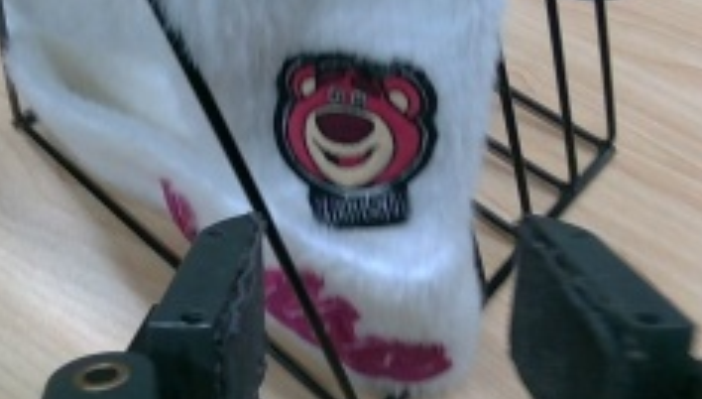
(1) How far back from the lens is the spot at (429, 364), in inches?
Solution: 7.3 in
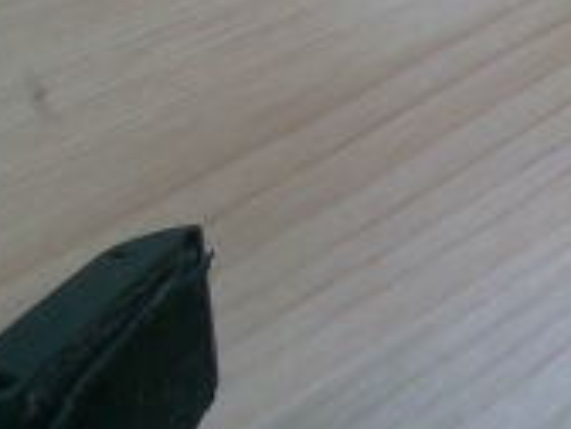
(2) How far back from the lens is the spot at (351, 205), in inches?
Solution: 6.1 in
